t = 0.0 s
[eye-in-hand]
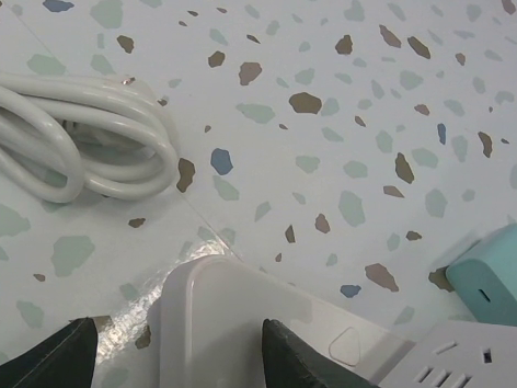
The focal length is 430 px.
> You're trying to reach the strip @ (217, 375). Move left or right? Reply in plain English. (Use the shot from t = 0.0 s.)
I'm going with right.
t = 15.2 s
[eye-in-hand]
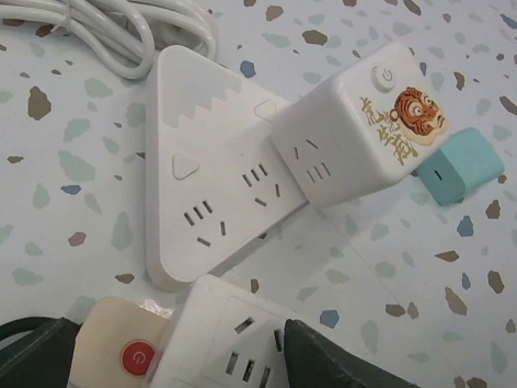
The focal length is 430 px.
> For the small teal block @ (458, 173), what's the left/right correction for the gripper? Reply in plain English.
7 in to the right, approximately.
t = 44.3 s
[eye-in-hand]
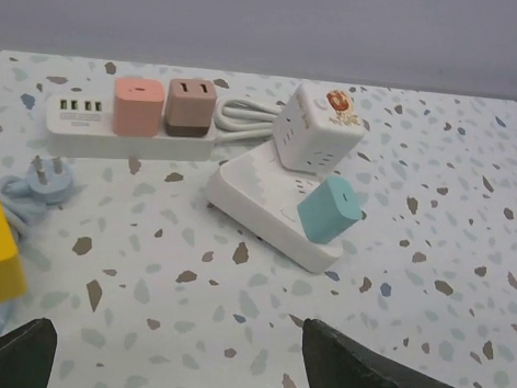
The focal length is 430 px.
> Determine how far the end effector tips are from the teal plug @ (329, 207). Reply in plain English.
10 in in a straight line.
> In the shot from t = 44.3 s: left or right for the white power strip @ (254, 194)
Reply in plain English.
Looks like right.
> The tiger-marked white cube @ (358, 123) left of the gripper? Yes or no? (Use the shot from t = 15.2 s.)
No
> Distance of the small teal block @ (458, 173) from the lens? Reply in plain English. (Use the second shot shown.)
That's 11 in.
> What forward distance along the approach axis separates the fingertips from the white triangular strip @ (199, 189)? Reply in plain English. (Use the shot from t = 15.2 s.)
About 4 in along the axis.
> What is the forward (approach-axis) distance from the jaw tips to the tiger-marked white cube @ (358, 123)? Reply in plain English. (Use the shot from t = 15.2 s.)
3 in.
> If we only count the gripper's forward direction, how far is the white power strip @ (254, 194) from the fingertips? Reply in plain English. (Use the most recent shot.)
The white power strip @ (254, 194): 8 in.
